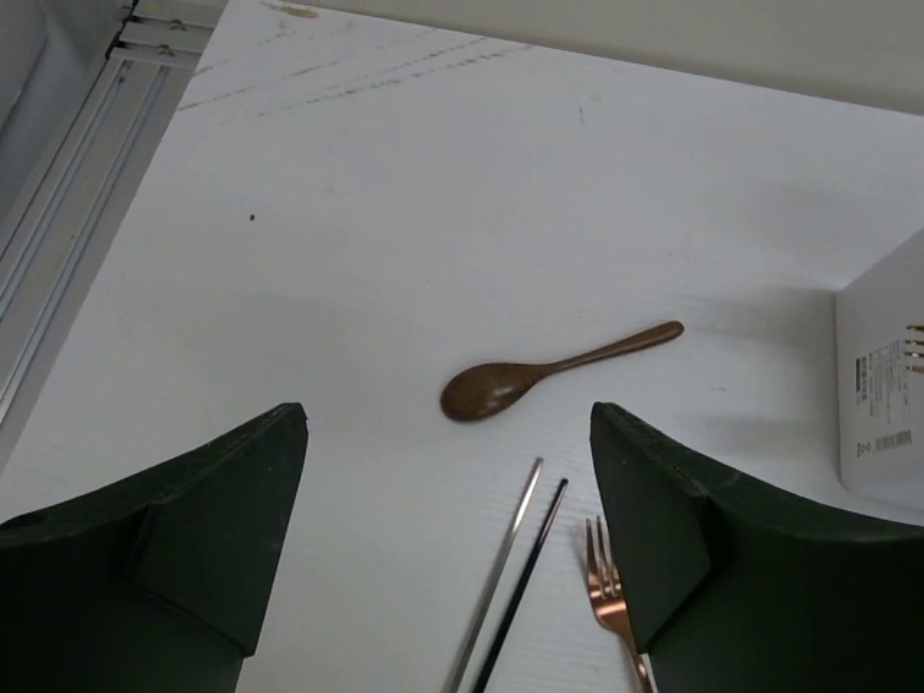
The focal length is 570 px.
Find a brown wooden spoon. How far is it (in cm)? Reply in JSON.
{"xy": [482, 390], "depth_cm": 33.1}
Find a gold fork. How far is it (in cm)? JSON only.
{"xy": [604, 588], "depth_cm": 30.1}
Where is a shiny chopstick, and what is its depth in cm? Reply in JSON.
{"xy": [477, 624], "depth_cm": 29.3}
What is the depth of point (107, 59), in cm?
44.3
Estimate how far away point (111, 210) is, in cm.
38.7
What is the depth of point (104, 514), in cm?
7.7
